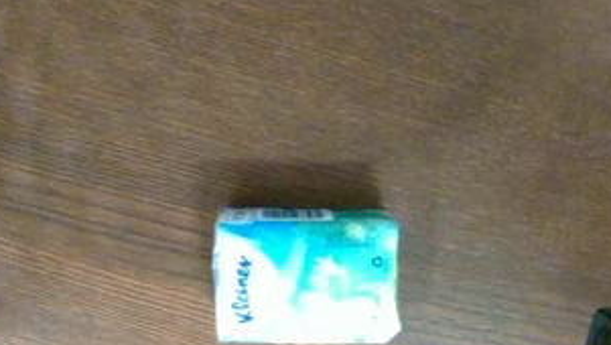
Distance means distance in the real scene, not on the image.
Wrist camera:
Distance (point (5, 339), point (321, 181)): 6 inches
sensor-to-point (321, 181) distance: 12 inches
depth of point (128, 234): 12 inches
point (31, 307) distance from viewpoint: 12 inches
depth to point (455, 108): 11 inches
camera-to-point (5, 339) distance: 12 inches
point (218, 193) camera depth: 12 inches
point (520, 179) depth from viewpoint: 12 inches
